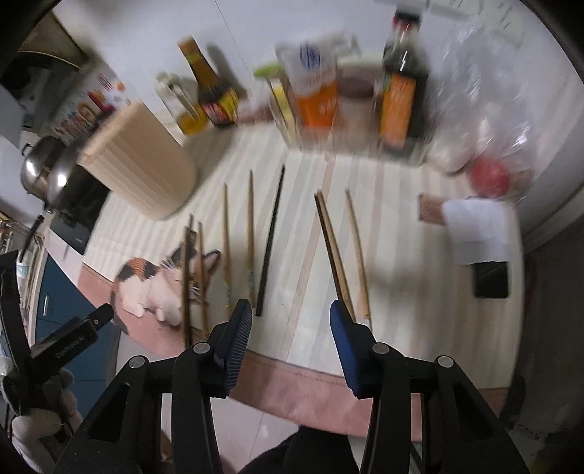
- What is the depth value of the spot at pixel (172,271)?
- About 14.7 inches.
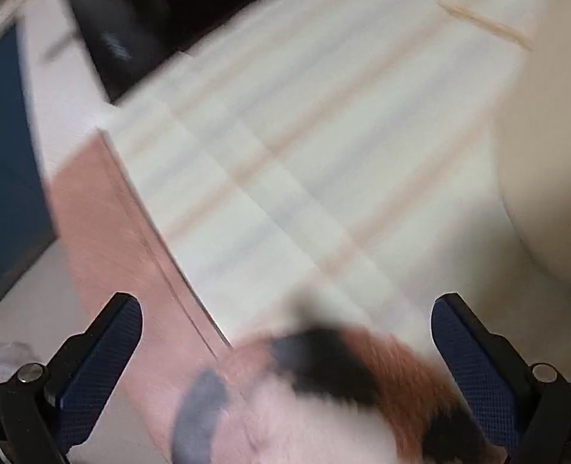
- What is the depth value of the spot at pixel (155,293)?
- About 8.6 inches.
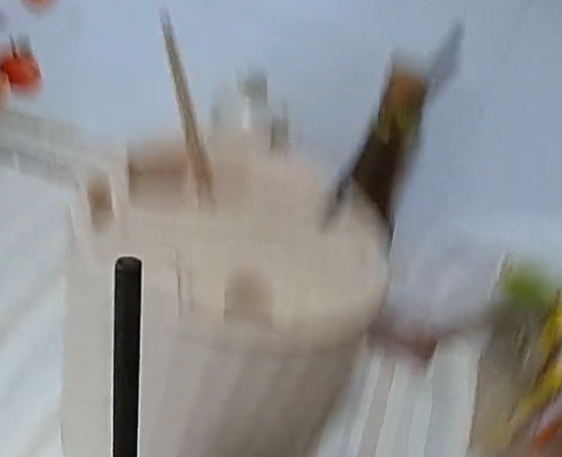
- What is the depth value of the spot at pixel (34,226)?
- About 19.2 inches.
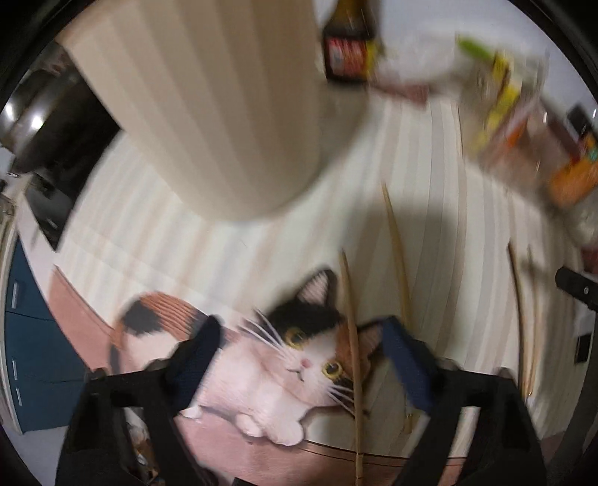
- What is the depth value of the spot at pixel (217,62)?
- About 2.8 inches.
